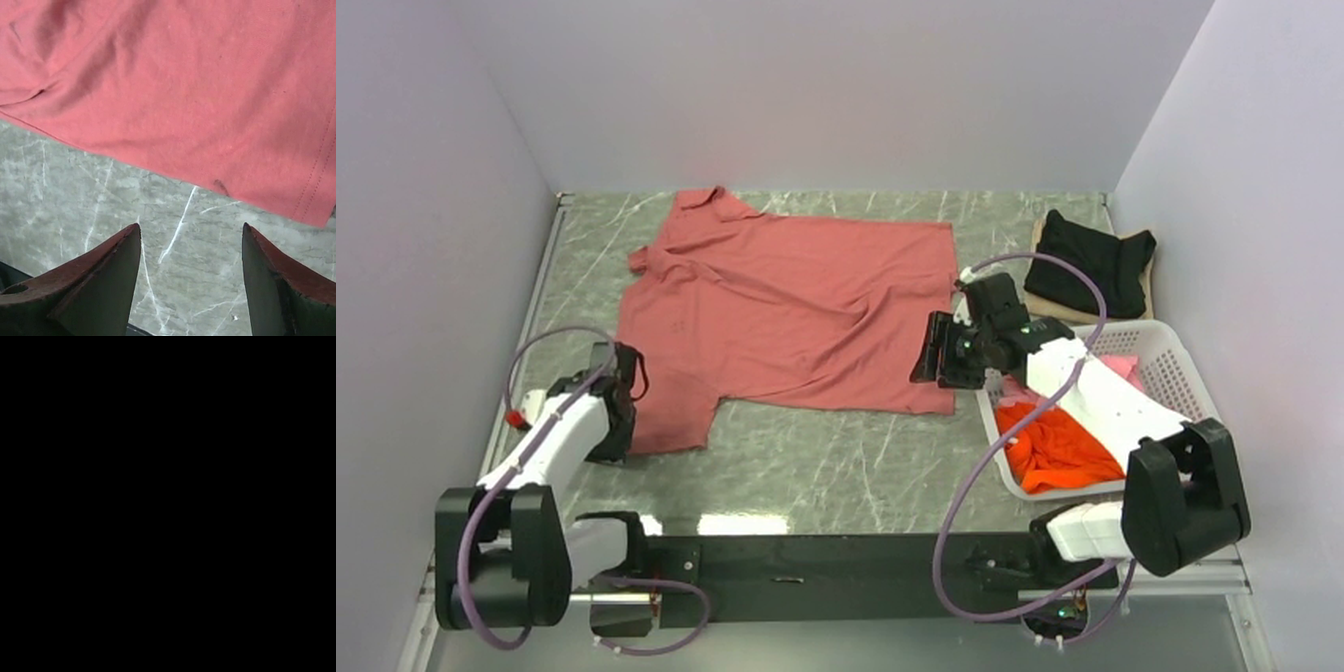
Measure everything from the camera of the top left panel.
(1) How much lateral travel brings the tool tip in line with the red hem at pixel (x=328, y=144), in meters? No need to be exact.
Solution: 0.08 m right, roughly.
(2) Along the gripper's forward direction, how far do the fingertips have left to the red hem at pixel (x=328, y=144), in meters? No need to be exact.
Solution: The red hem at pixel (x=328, y=144) is 0.06 m ahead.
